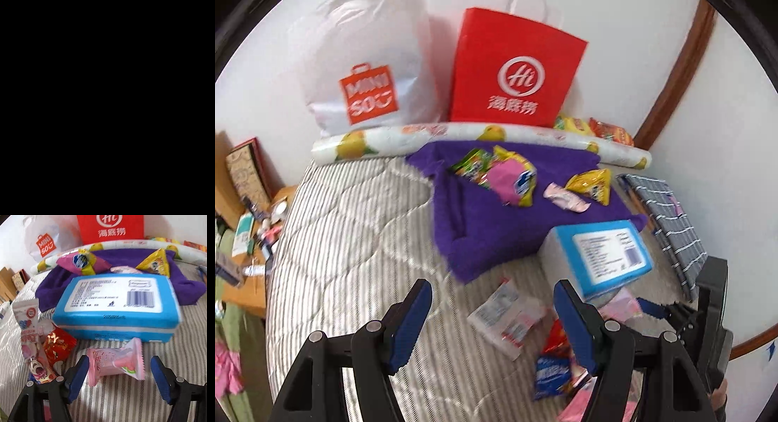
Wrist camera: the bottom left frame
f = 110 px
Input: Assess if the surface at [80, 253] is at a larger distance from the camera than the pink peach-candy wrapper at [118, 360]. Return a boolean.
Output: true
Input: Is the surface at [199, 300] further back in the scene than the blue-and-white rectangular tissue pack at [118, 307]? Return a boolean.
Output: true
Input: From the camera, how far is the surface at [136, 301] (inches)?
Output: about 4.6 in
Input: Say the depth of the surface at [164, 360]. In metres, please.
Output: about 0.122 m
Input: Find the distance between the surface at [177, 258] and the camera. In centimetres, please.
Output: about 27.1 cm
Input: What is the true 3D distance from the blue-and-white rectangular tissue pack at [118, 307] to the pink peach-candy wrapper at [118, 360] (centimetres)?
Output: about 5.7 cm
